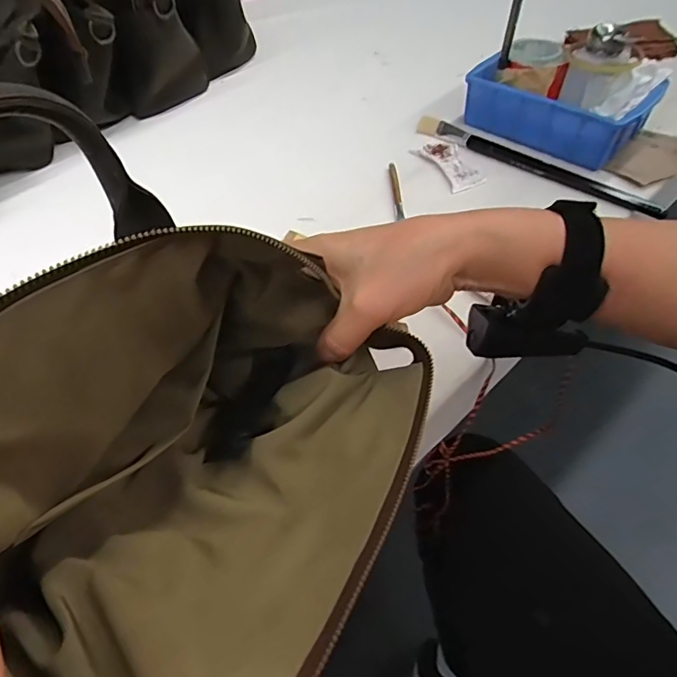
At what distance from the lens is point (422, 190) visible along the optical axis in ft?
1.850

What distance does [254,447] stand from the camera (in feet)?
0.925

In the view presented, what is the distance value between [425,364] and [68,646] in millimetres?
206

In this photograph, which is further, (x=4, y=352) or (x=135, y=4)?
(x=135, y=4)

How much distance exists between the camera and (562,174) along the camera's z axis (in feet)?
1.841

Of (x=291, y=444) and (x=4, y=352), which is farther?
(x=291, y=444)

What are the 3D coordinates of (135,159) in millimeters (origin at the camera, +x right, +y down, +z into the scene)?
(-280, -246, 672)

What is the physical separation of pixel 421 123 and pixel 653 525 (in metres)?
0.549

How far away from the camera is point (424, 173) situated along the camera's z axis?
1.919 feet

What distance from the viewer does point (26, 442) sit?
7.60 inches

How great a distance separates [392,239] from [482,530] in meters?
0.443

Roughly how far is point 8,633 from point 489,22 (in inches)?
34.13

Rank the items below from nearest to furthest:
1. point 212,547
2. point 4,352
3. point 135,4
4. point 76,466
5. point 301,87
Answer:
1. point 4,352
2. point 76,466
3. point 212,547
4. point 135,4
5. point 301,87

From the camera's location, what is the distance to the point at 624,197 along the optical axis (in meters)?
0.536

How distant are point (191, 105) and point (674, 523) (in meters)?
0.801

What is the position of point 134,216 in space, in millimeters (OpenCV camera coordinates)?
(-94, -57, 227)

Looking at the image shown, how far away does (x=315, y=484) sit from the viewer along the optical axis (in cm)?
28.0

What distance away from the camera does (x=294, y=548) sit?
0.240 meters

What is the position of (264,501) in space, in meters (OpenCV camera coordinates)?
(-0.041, 0.090, 0.278)

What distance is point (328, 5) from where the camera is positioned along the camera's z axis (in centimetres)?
94.1

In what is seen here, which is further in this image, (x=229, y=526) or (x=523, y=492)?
(x=523, y=492)

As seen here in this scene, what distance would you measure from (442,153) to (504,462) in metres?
0.387

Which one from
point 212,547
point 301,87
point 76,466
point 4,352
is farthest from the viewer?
point 301,87
